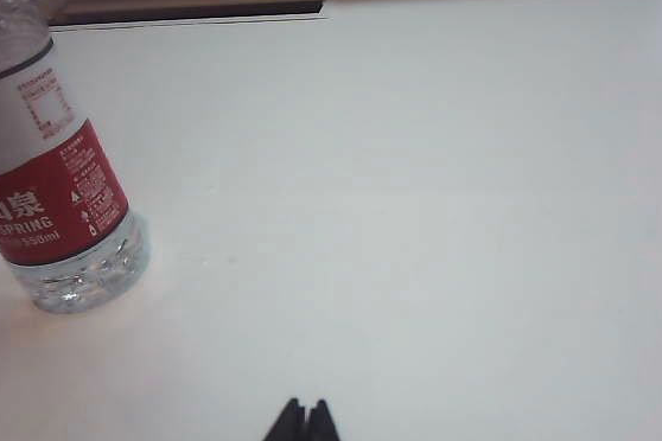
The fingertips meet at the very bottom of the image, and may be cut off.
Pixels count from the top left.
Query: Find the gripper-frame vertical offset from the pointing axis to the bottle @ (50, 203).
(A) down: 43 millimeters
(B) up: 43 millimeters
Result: A
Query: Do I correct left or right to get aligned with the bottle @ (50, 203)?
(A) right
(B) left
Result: B
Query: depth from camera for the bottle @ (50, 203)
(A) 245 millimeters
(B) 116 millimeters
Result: A
